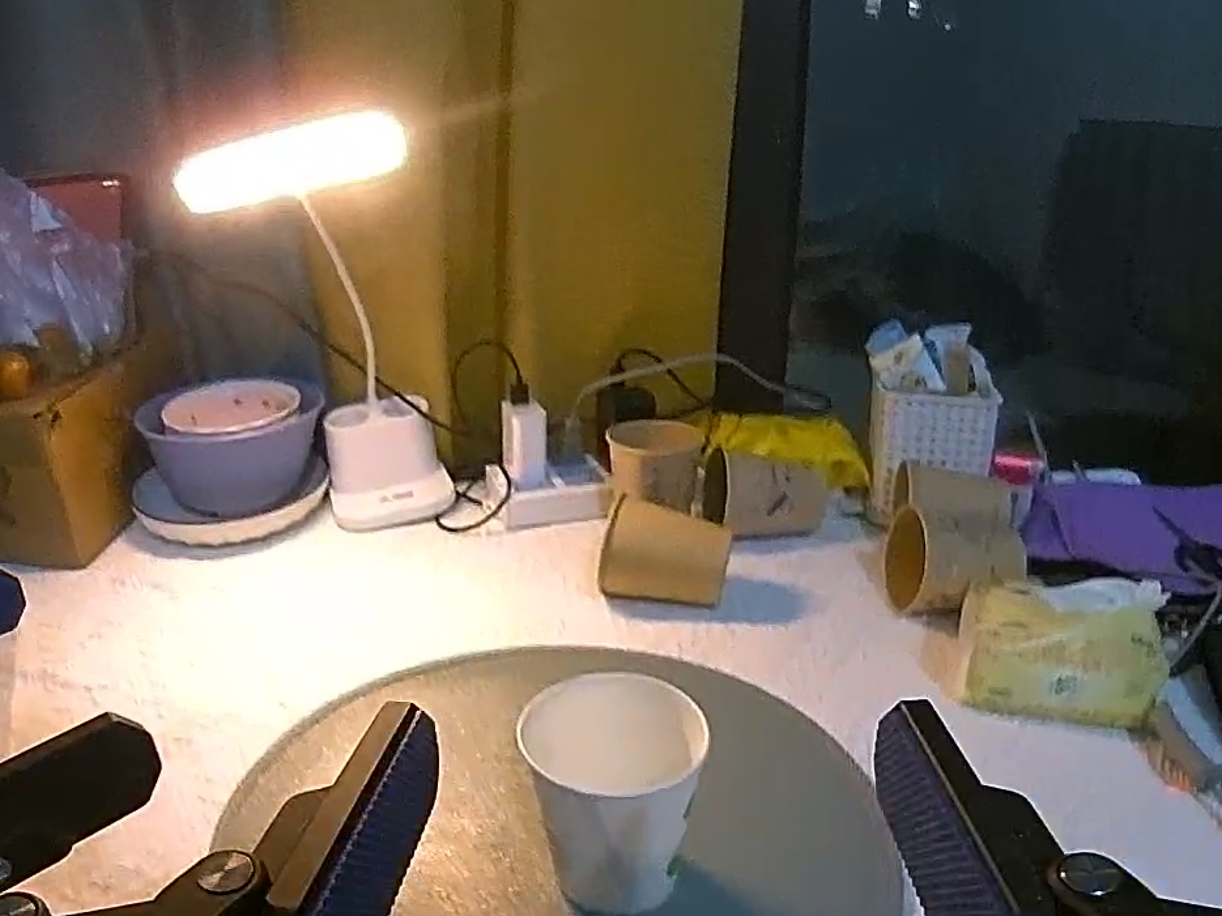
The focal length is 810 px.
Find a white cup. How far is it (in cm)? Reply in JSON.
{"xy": [612, 744], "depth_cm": 32.2}
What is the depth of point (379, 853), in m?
0.088
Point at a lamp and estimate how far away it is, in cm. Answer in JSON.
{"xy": [387, 473], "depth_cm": 65.2}
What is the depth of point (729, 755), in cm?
40.0
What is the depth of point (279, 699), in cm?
42.2
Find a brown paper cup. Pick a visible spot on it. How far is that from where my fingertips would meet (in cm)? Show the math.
Where the fingertips would meet: at (660, 723), depth ≈ 12.9 cm
Brown paper cup: at (655, 556), depth ≈ 51.7 cm
Ahead = object depth − fingertip depth = 51.7 − 12.9 = 38.8 cm
Right of the fingertips ≈ 0.0 cm
Down from the fingertips ≈ -0.1 cm
Straight-line distance = √(ahead² + right² + down²) = √(38.8² + 0.0² + (-0.1)²) = 38.8 cm
